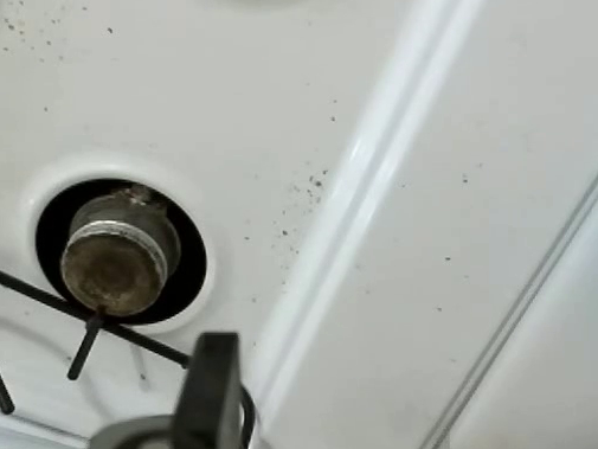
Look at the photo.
1. How far back from the lens is the white stove located at x=254, y=122 in centimeters?
46.1 cm
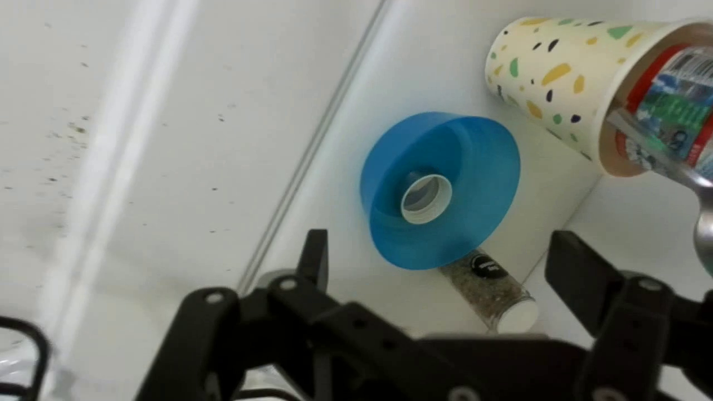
2. How far back from the lens is the blue bowl located at x=479, y=172 in centimeters?
31.4 cm
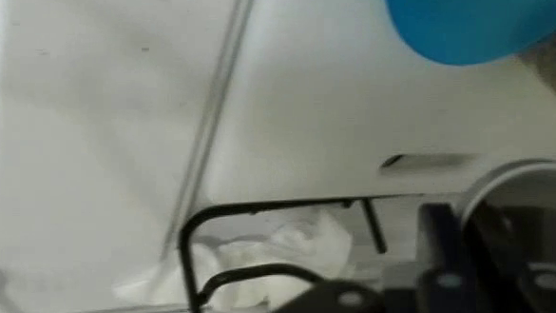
3. How far back from the lens is pixel x=1, y=35 in centimeters?
29.6 cm
